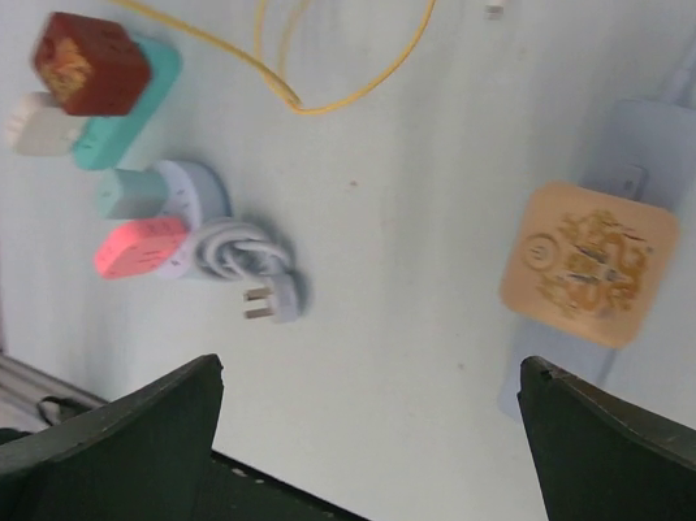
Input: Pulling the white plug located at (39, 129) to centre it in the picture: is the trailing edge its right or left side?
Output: left
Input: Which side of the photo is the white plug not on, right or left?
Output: right
